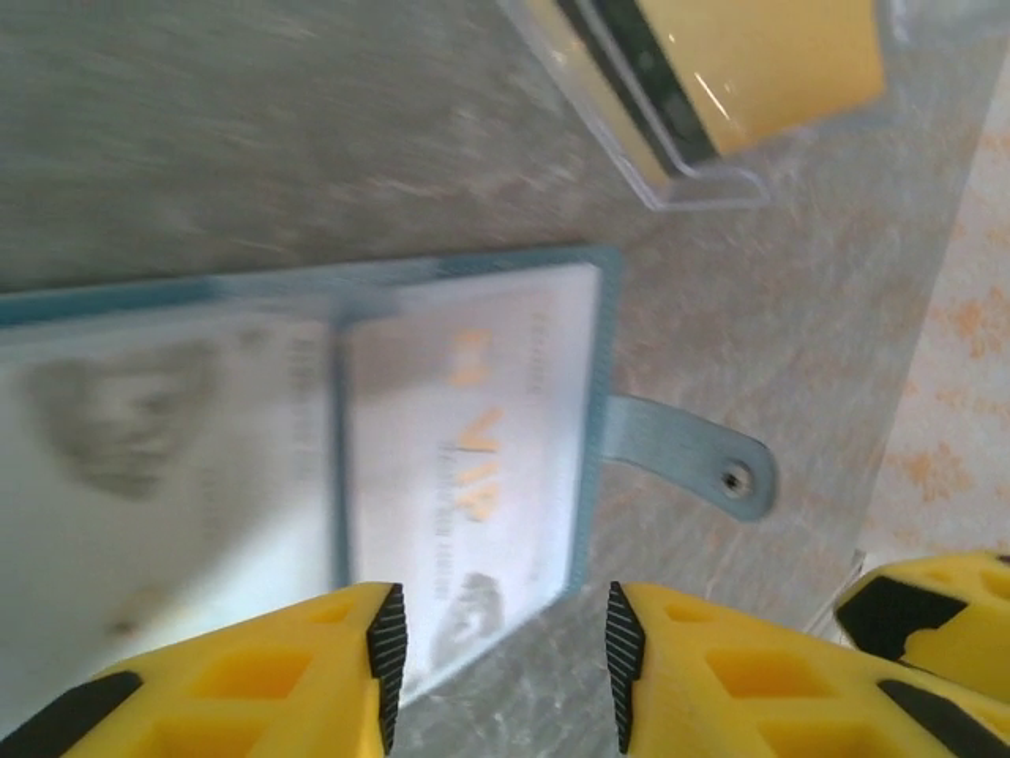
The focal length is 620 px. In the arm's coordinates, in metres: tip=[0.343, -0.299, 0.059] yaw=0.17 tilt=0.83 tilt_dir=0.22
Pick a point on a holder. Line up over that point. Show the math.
Holder: at (316, 294)
Going straight down, the gripper lands at: (362, 514)
Offset right in the picture ≈ -0.002 m
Offset up in the picture ≈ 0.042 m
Picture right, in the arm's axes = (cos(yaw), sin(yaw)) = (cos(0.17), sin(0.17)) = (0.986, 0.169)
Picture up, in the arm's axes = (-sin(yaw), cos(yaw)) = (-0.169, 0.986)
Move = offset right · picture right + offset up · picture up = -0.002 · (0.986, 0.169) + 0.042 · (-0.169, 0.986) = (-0.009, 0.041) m
Target = tip + move = (0.343, -0.299) + (-0.009, 0.041) = (0.334, -0.258) m
Length of the move = √((-0.009)² + 0.041²) = 0.042 m
Already lined up (within 0.02 m)? 0.042 ≥ 0.02, so no
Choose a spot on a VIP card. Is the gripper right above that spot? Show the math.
VIP card: at (474, 474)
Going straight down, the gripper lands at: (362, 514)
Offset right in the picture ≈ 0.029 m
Offset up in the picture ≈ -0.005 m (as if seen from straight overhead; perspective puts the point's pixel above the landing spot)
Picture right, in the arm's axes = (cos(yaw), sin(yaw)) = (cos(0.17), sin(0.17)) = (0.986, 0.169)
Picture up, in the arm's axes = (-sin(yaw), cos(yaw)) = (-0.169, 0.986)
Move = offset right · picture right + offset up · picture up = 0.029 · (0.986, 0.169) + (-0.005) · (-0.169, 0.986) = (0.029, 0.000) m
Target = tip + move = (0.343, -0.299) + (0.029, 0.000) = (0.372, -0.299) m
Length of the move = √(0.029² + 0.000²) = 0.029 m
Lined up (within 0.02 m)? 0.029 ≥ 0.02, so no
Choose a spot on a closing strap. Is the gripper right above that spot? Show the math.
Closing strap: at (695, 458)
Going straight down, the gripper lands at: (362, 514)
Offset right in the picture ≈ 0.085 m
Offset up in the picture ≈ -0.016 m (as if seen from straight overhead; perspective puts the point's pixel above the landing spot)
Picture right, in the arm's axes = (cos(yaw), sin(yaw)) = (cos(0.17), sin(0.17)) = (0.986, 0.169)
Picture up, in the arm's axes = (-sin(yaw), cos(yaw)) = (-0.169, 0.986)
Move = offset right · picture right + offset up · picture up = 0.085 · (0.986, 0.169) + (-0.016) · (-0.169, 0.986) = (0.087, -0.001) m
Target = tip + move = (0.343, -0.299) + (0.087, -0.001) = (0.430, -0.300) m
Length of the move = √(0.087² + (-0.001)²) = 0.087 m
Lined up (within 0.02 m)? 0.087 ≥ 0.02, so no
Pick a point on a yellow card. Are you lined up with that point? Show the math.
Yellow card: at (772, 56)
Going straight down, the gripper lands at: (362, 514)
Offset right in the picture ≈ 0.095 m
Offset up in the picture ≈ 0.078 m
Picture right, in the arm's axes = (cos(yaw), sin(yaw)) = (cos(0.17), sin(0.17)) = (0.986, 0.169)
Picture up, in the arm's axes = (-sin(yaw), cos(yaw)) = (-0.169, 0.986)
Move = offset right · picture right + offset up · picture up = 0.095 · (0.986, 0.169) + 0.078 · (-0.169, 0.986) = (0.080, 0.093) m
Target = tip + move = (0.343, -0.299) + (0.080, 0.093) = (0.423, -0.206) m
Length of the move = √(0.080² + 0.093²) = 0.123 m
Lined up (within 0.02 m)? 0.123 ≥ 0.02, so no
